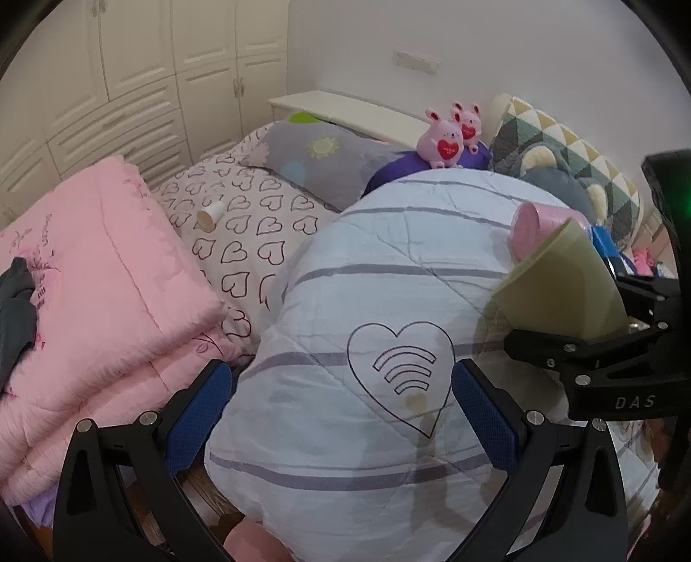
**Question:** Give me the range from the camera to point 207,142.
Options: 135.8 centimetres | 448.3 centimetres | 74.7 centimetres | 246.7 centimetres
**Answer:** 135.8 centimetres

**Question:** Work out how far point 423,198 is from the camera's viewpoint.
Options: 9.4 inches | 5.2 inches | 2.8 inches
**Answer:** 9.4 inches

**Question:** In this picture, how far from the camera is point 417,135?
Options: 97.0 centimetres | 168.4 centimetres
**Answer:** 97.0 centimetres

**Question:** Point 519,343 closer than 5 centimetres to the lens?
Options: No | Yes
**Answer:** No

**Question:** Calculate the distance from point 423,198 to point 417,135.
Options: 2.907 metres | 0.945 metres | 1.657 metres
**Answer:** 0.945 metres

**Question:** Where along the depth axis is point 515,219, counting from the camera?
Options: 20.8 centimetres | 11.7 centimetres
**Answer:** 20.8 centimetres

